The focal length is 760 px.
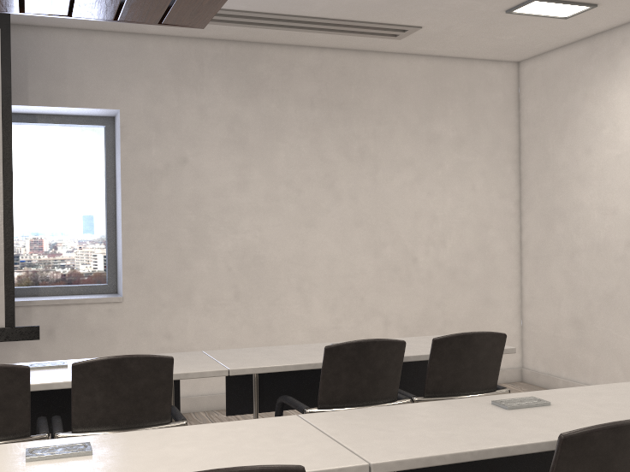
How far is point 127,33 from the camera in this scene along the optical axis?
5.76 metres

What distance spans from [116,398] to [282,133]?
12.0 ft

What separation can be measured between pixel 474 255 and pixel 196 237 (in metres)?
2.53

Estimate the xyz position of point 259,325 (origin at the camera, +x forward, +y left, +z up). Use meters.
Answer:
(6.12, 0.45, -0.72)

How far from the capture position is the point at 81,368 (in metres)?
2.78

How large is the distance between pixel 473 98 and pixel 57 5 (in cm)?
421

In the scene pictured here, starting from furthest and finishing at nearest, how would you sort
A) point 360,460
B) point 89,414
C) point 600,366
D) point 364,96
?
point 364,96 → point 600,366 → point 89,414 → point 360,460

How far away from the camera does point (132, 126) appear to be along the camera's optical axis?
576 centimetres

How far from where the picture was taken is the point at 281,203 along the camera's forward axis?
618cm

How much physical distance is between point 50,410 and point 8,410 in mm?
925

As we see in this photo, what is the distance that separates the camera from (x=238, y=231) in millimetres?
6059

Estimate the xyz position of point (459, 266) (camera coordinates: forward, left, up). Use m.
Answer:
(6.77, -1.28, -0.27)

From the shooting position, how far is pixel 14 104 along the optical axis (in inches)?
215

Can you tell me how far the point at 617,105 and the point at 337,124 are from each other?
2189 millimetres

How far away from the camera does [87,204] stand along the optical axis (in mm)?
6059

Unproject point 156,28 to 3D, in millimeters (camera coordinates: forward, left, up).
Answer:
(5653, 1185, 1549)

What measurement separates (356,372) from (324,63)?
12.2ft

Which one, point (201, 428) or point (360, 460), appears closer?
point (360, 460)

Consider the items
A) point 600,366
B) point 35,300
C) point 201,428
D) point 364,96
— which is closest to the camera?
point 201,428

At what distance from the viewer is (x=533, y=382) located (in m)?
6.80

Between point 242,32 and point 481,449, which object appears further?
point 242,32

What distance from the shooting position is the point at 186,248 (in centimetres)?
591

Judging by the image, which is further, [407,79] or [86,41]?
[407,79]
